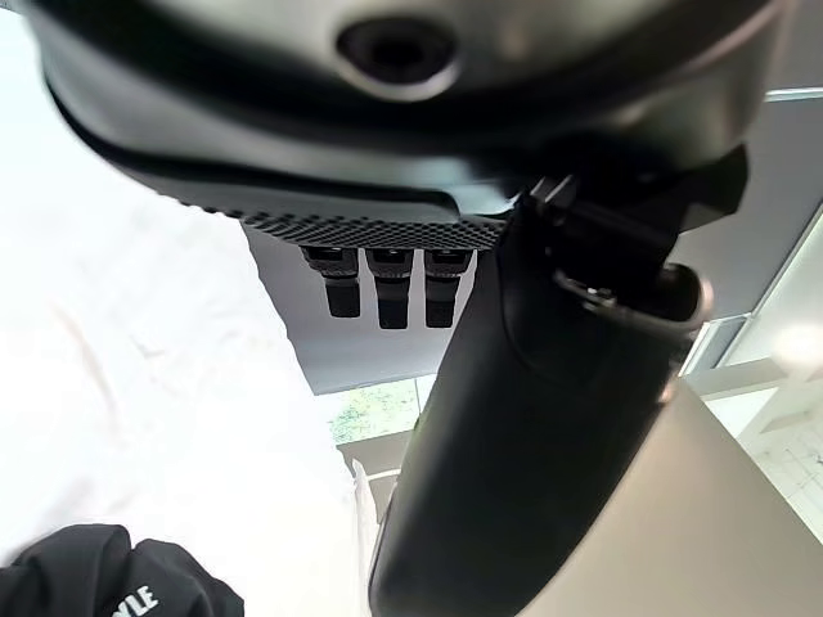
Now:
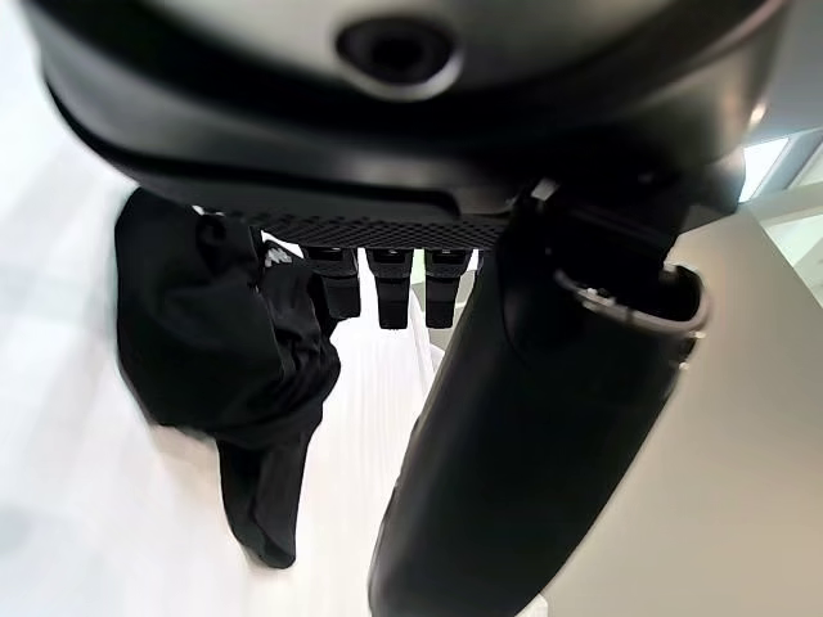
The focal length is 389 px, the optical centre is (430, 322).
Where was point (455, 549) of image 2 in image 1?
on the gripper
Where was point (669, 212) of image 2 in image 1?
on the gripper
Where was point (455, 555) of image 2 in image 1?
on the gripper
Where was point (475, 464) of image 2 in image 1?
on the gripper
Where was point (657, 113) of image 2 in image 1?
on the gripper
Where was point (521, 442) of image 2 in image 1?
on the gripper
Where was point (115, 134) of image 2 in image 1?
on the gripper
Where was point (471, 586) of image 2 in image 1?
on the gripper
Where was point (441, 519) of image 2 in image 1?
on the gripper
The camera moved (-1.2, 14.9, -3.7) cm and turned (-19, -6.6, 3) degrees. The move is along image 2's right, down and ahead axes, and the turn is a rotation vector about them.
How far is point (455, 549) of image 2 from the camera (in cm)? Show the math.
In image 1: it moves with the camera, so can't triangulate
Estimated depth ≈ 7.9 cm
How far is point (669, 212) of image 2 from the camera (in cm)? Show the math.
In image 1: it moves with the camera, so can't triangulate
Estimated depth ≈ 6.3 cm
